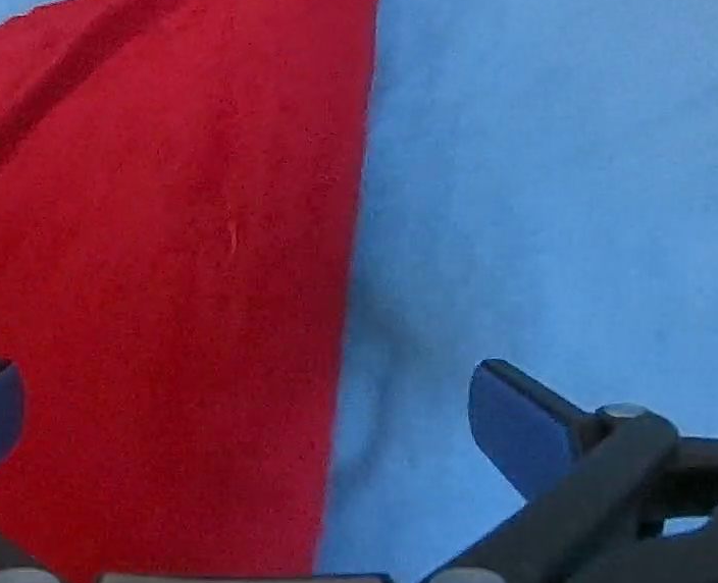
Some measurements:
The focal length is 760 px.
- Compare the depth of the point at (613, 454) and the point at (394, 449). Which is farther?
- the point at (394, 449)
- How far is the point at (506, 176) from where the picture was taken?
- about 18.9 centimetres
- Is the point at (586, 226) nearer than 22 centimetres to the camera or not?
- yes
- Depth reading at the point at (639, 118)?
- about 18.3 centimetres
- Checking: how far is the point at (359, 310) from my camera right now?
- about 19.2 centimetres
